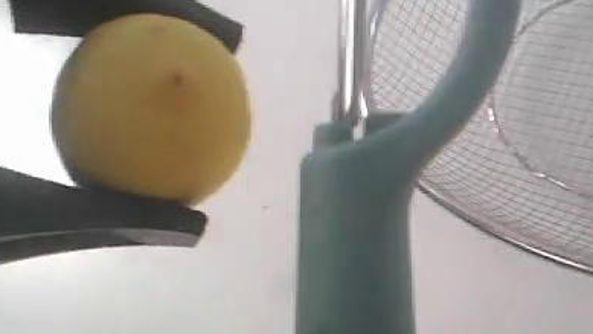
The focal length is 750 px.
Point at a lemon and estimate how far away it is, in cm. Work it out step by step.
Pixel: (151, 107)
Endpoints: (55, 88), (250, 123)
Size in the image = sqrt((250 - 55)^2 + (123 - 88)^2) = 198 px
Physical size ≈ 5.3 cm
Distance = focal length * physical size / size in the image = 750 * 5.3 / 198 = 20.1 cm
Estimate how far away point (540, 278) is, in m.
0.362
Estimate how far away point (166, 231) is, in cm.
21.8
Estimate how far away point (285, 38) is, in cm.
50.9
